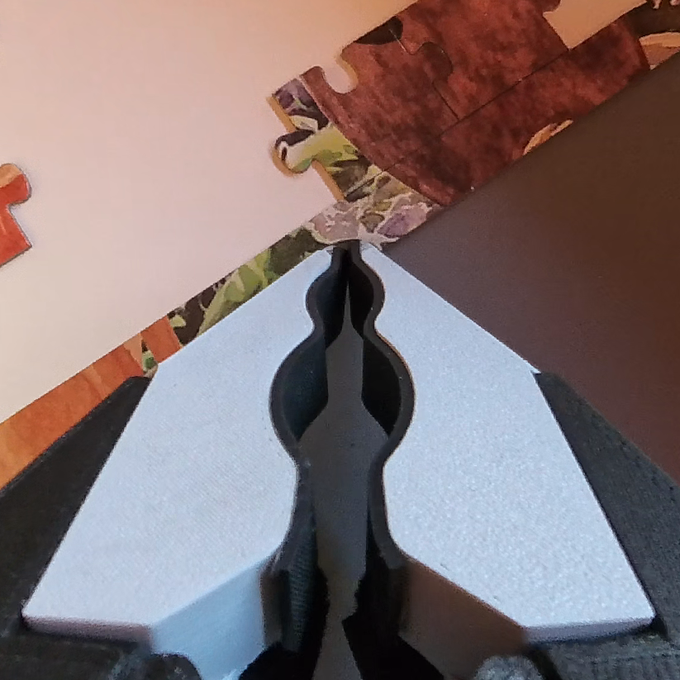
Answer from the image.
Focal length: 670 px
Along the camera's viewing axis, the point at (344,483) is 0.150 metres out.
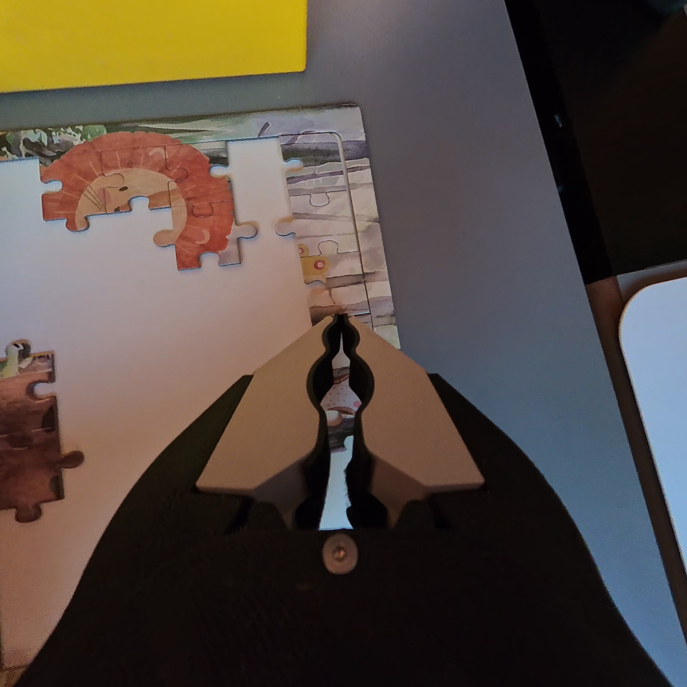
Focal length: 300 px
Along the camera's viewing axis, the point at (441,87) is 0.173 metres out.
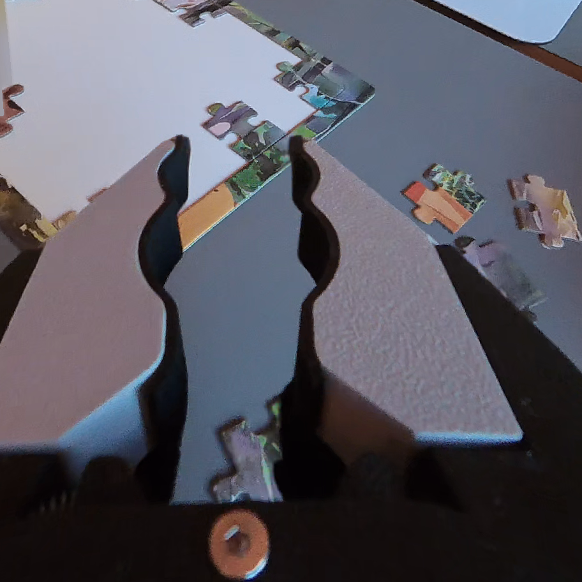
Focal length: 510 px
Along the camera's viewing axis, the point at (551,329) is 0.247 metres out.
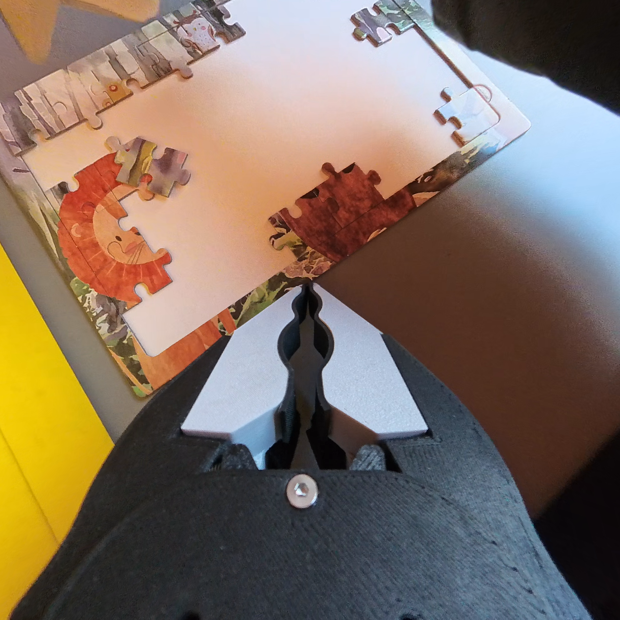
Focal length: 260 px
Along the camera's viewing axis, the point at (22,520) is 0.083 metres out.
